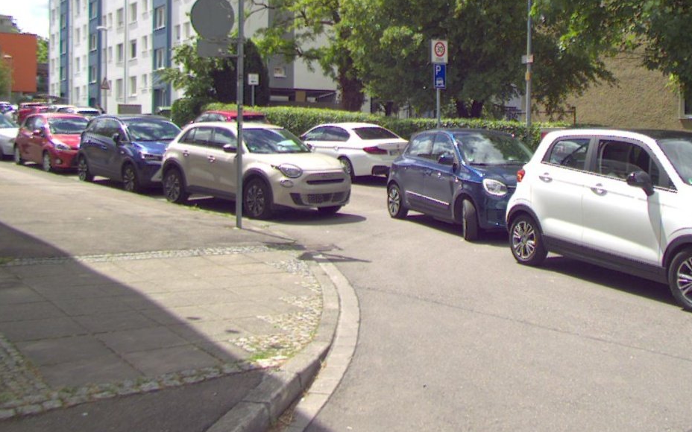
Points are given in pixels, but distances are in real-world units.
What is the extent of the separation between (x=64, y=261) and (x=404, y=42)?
1768cm

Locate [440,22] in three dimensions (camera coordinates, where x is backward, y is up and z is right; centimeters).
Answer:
(-2310, 594, 302)

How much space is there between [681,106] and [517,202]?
20.9 meters

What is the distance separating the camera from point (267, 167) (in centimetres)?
1204

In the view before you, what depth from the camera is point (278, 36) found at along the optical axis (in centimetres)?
3673

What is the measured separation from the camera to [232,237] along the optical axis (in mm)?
9246

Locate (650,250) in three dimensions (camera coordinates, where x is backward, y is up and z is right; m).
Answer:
(-6.93, -0.31, 2.86)

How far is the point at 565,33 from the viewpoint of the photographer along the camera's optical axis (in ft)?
66.8

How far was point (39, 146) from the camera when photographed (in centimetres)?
1982

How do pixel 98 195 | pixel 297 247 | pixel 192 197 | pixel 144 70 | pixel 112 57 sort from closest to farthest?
1. pixel 297 247
2. pixel 98 195
3. pixel 192 197
4. pixel 144 70
5. pixel 112 57

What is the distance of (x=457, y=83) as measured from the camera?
24.1m

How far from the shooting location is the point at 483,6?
833 inches

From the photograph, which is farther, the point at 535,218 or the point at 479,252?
the point at 479,252

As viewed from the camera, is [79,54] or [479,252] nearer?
[479,252]

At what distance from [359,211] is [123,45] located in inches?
1870

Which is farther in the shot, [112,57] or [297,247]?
[112,57]

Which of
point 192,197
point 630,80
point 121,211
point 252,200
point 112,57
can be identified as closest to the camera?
point 121,211

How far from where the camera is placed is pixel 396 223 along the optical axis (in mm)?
11642

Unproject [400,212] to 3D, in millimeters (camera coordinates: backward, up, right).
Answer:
(-12719, 63, 940)

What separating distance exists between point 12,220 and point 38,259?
2816 millimetres

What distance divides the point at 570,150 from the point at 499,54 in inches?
596

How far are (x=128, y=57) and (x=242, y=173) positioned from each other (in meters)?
45.7

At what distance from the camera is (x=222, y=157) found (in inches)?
508
